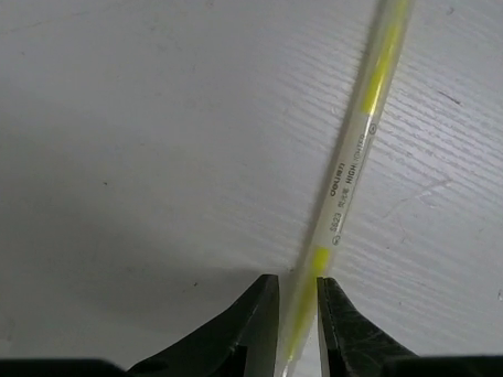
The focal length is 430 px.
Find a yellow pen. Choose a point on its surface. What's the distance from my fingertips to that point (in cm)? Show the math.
Where the fingertips would meet: at (296, 284), depth ~ 14.9 cm
Yellow pen: at (384, 50), depth ~ 15.1 cm
Forward = object depth - fingertip depth = 15.1 - 14.9 = 0.2 cm
Right of the fingertips ~ 3.1 cm
Down from the fingertips ~ -8.2 cm
Straight-line distance = sqrt(forward**2 + right**2 + down**2) = sqrt(0.2**2 + 3.1**2 + (-8.2)**2) = 8.8 cm
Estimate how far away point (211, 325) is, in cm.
9.9
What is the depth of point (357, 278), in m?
0.165
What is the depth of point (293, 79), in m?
0.148
